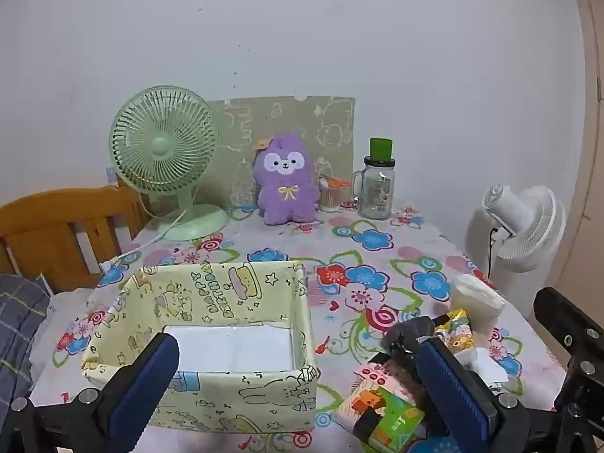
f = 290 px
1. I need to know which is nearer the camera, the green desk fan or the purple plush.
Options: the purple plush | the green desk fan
the green desk fan
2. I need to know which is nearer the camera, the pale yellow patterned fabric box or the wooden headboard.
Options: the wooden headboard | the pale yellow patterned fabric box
the pale yellow patterned fabric box
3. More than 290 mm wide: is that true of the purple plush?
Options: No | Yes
No
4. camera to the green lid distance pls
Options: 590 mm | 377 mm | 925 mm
590 mm
